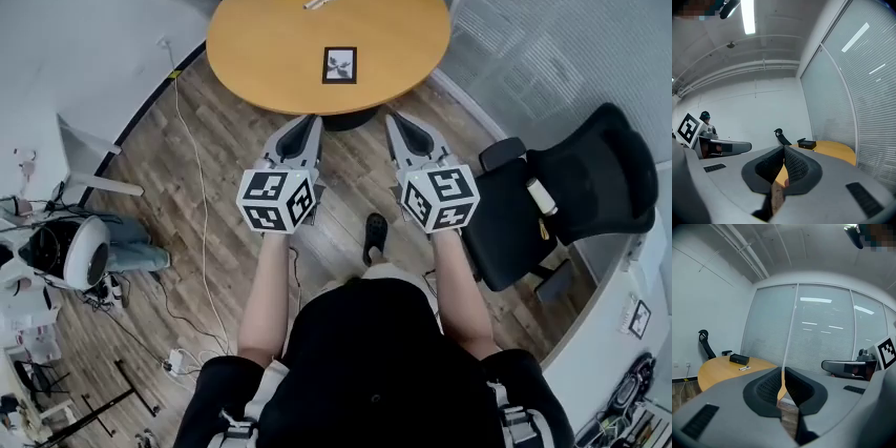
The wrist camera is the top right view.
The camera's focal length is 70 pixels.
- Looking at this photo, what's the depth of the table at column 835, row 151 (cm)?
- about 63.0 cm
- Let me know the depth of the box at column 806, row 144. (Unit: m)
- about 0.919 m
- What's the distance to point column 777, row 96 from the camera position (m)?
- about 2.005 m
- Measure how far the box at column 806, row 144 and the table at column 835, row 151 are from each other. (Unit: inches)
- about 16.1 in
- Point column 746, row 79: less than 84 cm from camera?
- nope
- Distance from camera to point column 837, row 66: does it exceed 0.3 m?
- yep
